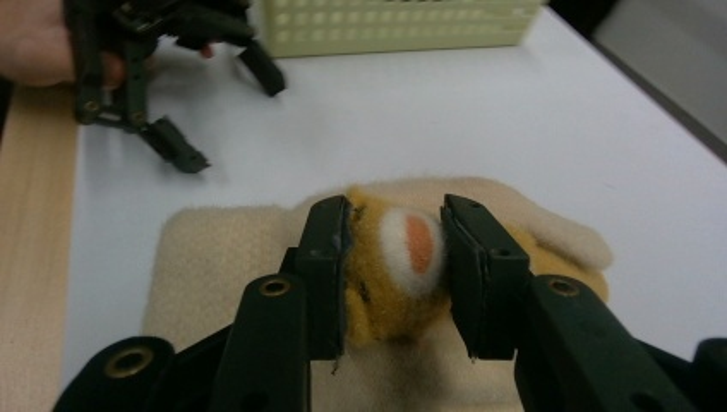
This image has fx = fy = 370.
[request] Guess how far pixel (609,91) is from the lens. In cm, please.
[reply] 37 centimetres
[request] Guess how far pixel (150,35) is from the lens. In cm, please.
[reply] 23 centimetres
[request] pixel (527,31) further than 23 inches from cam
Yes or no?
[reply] No
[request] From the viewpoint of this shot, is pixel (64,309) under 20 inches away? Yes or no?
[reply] Yes
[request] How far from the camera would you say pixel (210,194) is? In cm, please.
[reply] 24 centimetres
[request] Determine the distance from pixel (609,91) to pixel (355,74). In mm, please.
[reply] 257 millimetres
